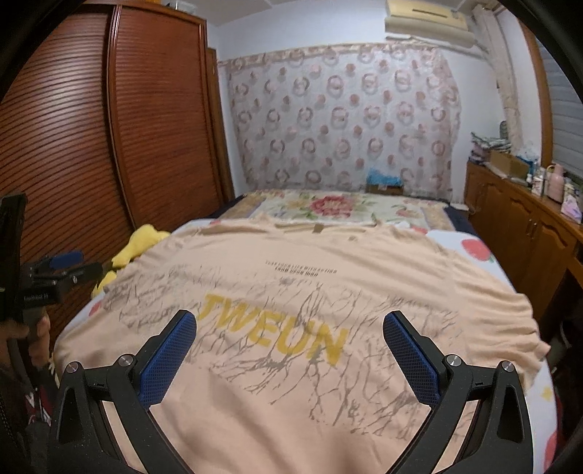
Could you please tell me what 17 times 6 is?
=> 17 times 6 is 102.
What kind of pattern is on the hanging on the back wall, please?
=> A floral pattern.
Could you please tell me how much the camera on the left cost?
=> Sorry, the photo can't show that.
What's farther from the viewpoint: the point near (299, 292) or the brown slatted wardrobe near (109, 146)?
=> brown slatted wardrobe
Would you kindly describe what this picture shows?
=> It shows a room with a large cloth-covered surface in the middle, two dark chair backs in front, tall brown slatted doors on the left, wooden cabinets on the right and a hand holding a camera at the left edge.
